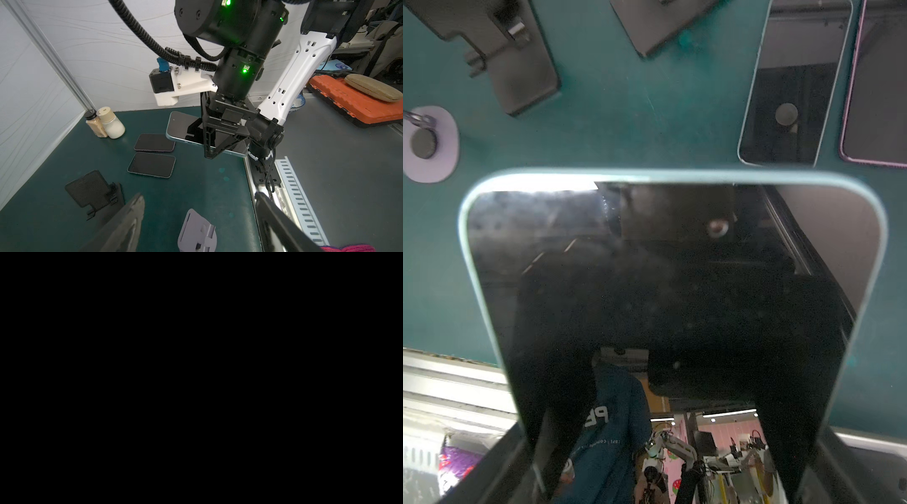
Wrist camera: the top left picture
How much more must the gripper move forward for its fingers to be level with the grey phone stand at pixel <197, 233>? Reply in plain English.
Moving straight along its axis, the tool tip reaches the level of the grey phone stand at pixel <197, 233> after 3.4 in.
